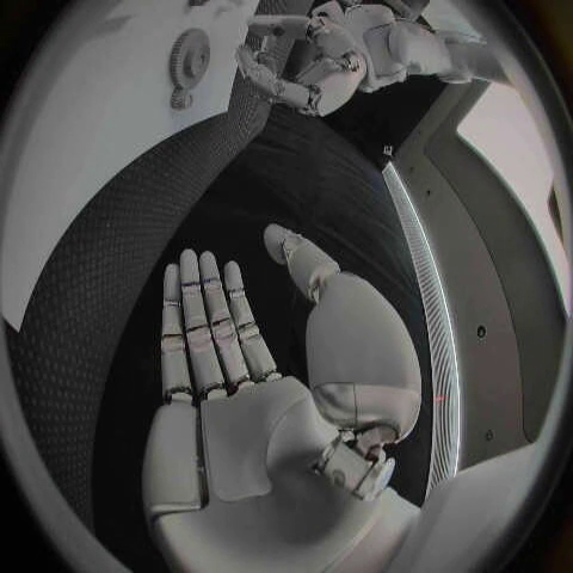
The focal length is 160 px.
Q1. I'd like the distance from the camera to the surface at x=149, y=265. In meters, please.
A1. 0.21 metres

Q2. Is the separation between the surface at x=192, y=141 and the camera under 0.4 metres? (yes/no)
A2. yes

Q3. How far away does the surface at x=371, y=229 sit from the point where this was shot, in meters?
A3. 1.21 metres

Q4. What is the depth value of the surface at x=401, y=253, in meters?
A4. 1.34 metres

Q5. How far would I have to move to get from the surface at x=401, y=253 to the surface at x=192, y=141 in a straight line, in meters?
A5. 1.75 metres

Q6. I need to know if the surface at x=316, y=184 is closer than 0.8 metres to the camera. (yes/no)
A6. no

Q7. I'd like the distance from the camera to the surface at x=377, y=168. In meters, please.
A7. 2.27 metres

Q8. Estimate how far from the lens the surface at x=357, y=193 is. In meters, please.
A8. 1.37 metres

